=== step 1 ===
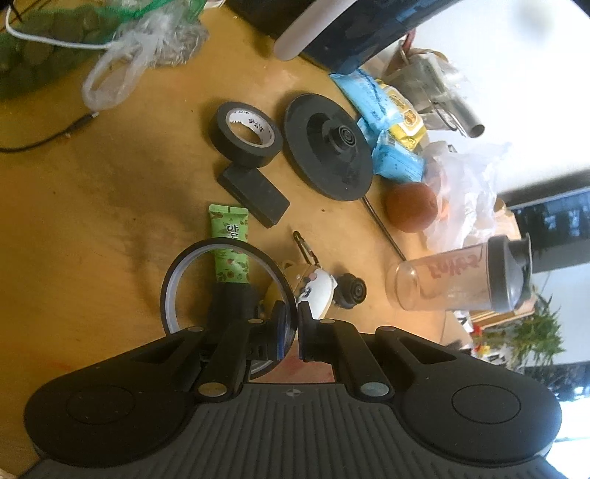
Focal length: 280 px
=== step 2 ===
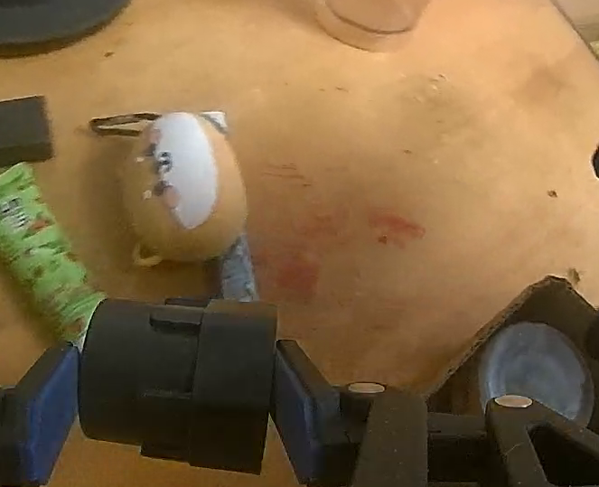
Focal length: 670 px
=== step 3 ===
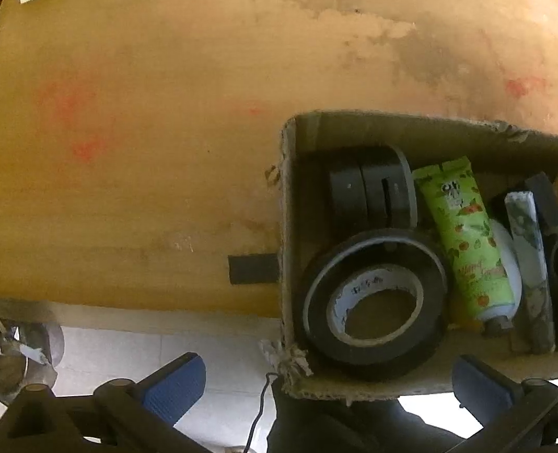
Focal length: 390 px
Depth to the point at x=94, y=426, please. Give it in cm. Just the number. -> 7.8
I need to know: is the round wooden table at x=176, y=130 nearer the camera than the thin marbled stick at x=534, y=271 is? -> No
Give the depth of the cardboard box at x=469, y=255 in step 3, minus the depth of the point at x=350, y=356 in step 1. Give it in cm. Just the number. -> 12.1
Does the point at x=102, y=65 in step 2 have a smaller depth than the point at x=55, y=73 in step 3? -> No
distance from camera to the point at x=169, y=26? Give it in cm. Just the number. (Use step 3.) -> 28.0
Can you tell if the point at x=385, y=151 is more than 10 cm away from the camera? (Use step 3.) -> Yes
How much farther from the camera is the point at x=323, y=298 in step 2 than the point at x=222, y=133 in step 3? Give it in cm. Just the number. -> 5.7
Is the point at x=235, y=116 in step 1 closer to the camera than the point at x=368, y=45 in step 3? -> Yes
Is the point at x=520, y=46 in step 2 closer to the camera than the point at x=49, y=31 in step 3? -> No
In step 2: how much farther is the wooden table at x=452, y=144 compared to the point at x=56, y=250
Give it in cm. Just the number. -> 12.3
